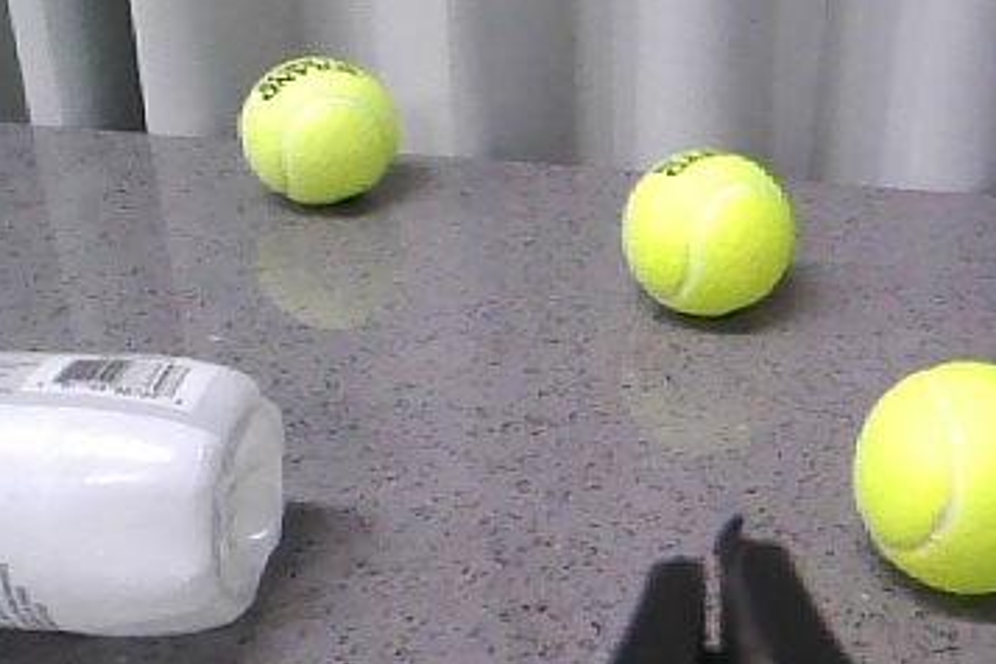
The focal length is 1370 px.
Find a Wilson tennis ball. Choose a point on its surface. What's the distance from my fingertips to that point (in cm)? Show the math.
Where the fingertips would meet: at (732, 654), depth ≈ 11.7 cm
Wilson tennis ball: at (710, 219), depth ≈ 52.3 cm
Ahead = object depth − fingertip depth = 52.3 − 11.7 = 40.6 cm
Right of the fingertips ≈ 0.2 cm
Down from the fingertips ≈ -5.4 cm
Straight-line distance = √(ahead² + right² + down²) = √(40.6² + 0.2² + (-5.4)²) = 41.0 cm
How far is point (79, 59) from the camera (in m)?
0.71
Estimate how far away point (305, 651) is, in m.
0.37
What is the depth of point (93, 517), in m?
0.34
